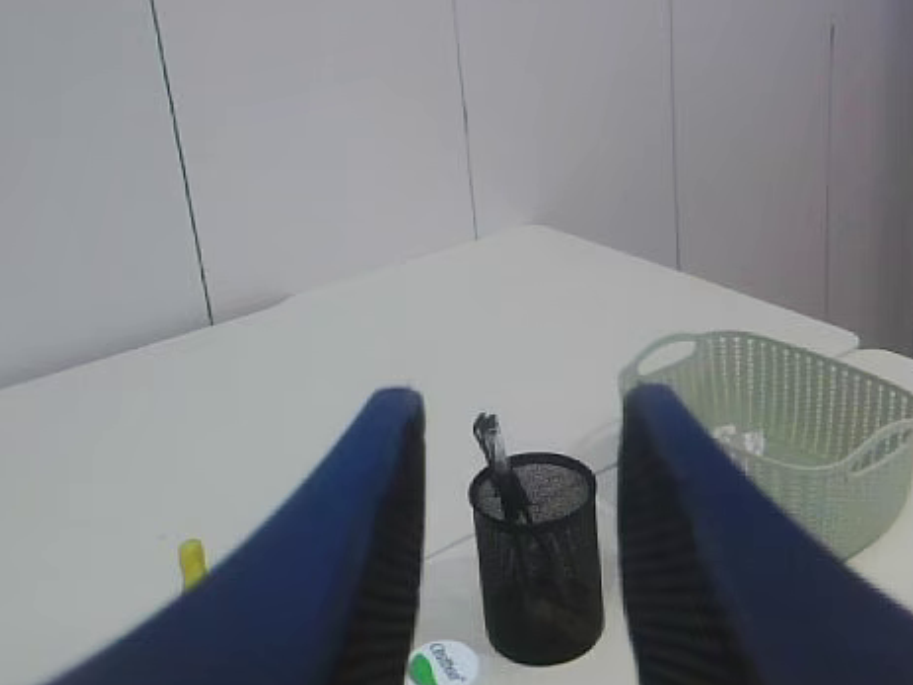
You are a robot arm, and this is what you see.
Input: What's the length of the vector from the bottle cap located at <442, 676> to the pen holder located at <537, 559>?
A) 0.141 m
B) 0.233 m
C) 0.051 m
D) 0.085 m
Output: B
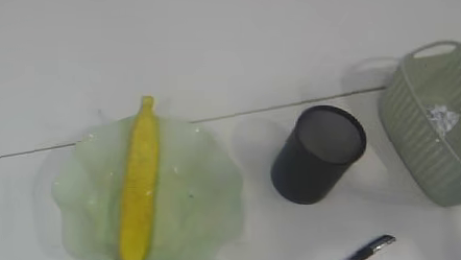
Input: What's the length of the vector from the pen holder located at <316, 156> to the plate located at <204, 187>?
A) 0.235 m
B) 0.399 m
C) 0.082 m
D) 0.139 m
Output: D
